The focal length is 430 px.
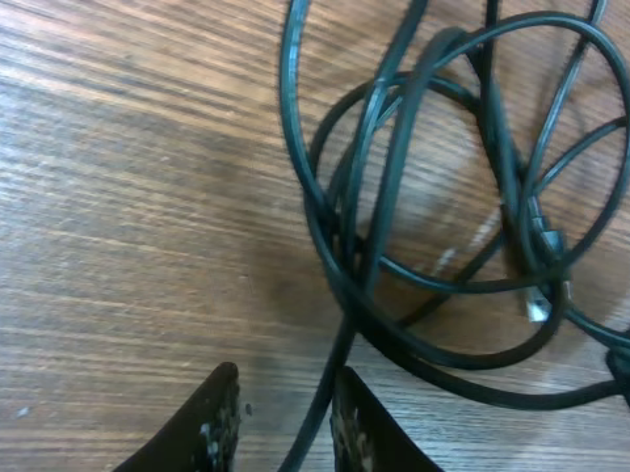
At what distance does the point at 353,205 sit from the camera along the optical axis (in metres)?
0.119

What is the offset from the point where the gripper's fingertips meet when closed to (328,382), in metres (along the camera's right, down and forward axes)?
(0.010, 0.009, 0.031)

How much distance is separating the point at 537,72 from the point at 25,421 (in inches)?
7.12

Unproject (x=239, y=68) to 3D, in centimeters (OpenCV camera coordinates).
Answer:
(-1.9, -4.3, 10.7)

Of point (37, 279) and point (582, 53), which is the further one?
point (582, 53)

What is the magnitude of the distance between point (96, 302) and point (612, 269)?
0.185 meters

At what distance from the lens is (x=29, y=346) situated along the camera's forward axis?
9.5cm

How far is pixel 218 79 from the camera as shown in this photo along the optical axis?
4.15 inches

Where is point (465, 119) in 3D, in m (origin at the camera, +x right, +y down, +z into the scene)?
(0.047, -0.037, 0.137)

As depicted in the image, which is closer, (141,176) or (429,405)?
(141,176)

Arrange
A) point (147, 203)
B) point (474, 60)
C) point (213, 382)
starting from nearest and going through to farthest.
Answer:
1. point (213, 382)
2. point (147, 203)
3. point (474, 60)

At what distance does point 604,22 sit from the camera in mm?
156

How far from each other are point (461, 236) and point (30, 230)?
0.122 meters

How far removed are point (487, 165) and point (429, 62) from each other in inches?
1.61

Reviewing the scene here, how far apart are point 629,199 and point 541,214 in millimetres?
49

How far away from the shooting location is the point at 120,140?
0.098 meters

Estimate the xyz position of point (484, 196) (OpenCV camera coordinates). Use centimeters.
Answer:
(5.6, -1.3, 14.3)

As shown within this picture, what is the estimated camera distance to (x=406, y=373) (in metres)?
0.139

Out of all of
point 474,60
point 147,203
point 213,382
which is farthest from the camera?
point 474,60

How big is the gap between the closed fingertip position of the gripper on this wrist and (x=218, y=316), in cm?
2.9

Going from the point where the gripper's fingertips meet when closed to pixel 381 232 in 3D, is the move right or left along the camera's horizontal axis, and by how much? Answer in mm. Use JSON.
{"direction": "right", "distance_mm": 25}

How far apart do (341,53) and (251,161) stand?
0.130 feet

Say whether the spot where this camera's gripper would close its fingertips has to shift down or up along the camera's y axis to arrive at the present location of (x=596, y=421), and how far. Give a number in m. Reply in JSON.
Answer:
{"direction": "down", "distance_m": 0.043}

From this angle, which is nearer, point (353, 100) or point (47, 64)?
point (47, 64)

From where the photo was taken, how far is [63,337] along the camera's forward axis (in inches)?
3.85

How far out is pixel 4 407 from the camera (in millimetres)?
94

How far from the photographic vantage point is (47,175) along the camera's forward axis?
0.305ft
